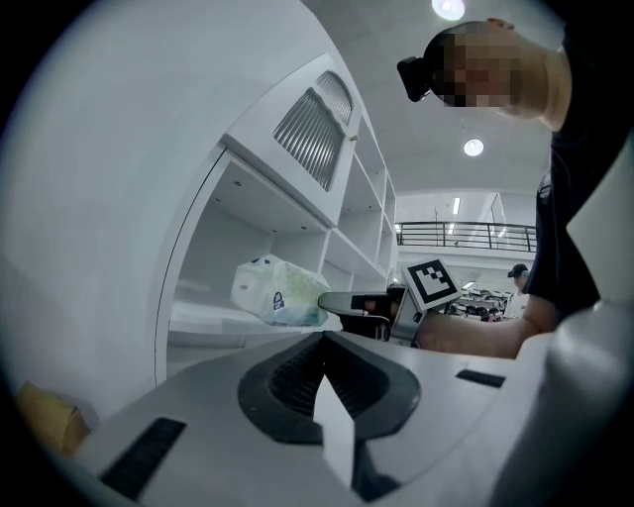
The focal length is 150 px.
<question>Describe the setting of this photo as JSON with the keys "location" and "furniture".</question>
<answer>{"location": "indoors", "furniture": "white shelving unit"}</answer>
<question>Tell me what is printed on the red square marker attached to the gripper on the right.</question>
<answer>The marker isn't red; it's white with a black-and-white blocky pattern.</answer>
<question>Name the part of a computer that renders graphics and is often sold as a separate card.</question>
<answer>The GPU</answer>
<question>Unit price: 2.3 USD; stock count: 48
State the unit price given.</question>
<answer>2.3 USD</answer>
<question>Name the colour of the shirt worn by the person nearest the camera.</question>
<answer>Dark, black or navy</answer>
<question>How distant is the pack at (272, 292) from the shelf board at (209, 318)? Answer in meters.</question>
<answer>Around 0.12 m, point to point.</answer>
